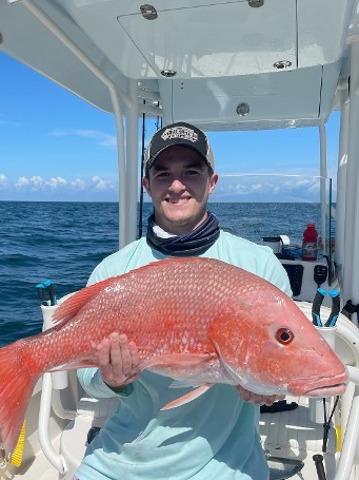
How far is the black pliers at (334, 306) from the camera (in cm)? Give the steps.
Edges: (325, 288), (325, 327)
Physical size parallel to the image plane ≈ 18.9 cm
Size in the image = 327 - 288 = 39 px
Focal length ≈ 480 px
Depth = focal length · physical size / size in the image = 480 · 18.9 / 39 = 232.6 cm
